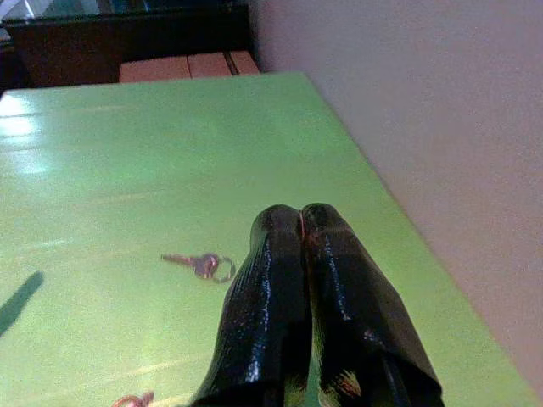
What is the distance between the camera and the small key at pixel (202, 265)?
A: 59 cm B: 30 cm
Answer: B
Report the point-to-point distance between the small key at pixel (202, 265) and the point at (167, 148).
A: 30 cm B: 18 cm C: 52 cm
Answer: B
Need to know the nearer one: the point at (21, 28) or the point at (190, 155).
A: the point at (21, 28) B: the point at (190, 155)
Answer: B
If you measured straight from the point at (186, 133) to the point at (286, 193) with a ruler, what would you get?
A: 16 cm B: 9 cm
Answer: A
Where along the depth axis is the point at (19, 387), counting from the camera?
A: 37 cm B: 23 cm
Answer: B
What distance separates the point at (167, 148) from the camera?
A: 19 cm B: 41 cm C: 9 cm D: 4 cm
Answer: B
